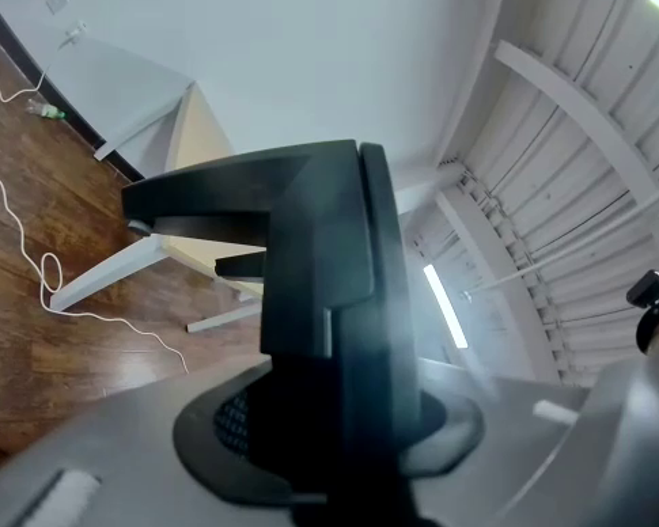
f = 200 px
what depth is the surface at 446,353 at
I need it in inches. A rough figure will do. Approx. 121 in.
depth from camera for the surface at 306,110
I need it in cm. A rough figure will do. Approx. 104 cm.
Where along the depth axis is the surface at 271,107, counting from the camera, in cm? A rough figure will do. Approx. 95 cm.
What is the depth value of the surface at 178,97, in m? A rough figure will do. Approx. 0.68 m.
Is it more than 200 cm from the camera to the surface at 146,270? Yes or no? No.
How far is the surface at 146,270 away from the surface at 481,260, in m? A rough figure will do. Approx. 2.73 m.
